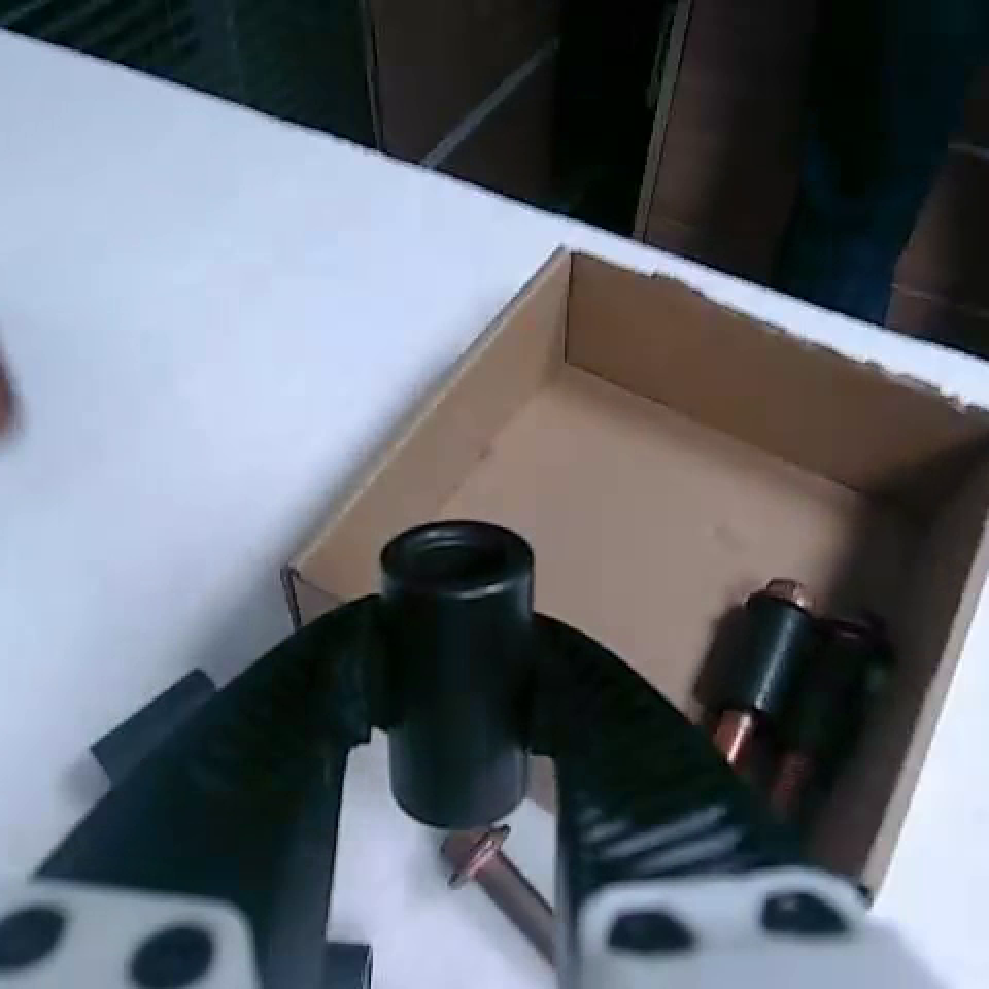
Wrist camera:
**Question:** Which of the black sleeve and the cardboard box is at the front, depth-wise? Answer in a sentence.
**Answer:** Looking at the black sleeve and the cardboard box, what sits nearer the lens is the black sleeve.

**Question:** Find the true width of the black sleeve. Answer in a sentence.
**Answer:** A grasp on the black sleeve requires a jaw opening of about 0.8 inches.

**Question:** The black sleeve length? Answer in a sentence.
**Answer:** The actual length of the black sleeve is close to 1.8 inches.

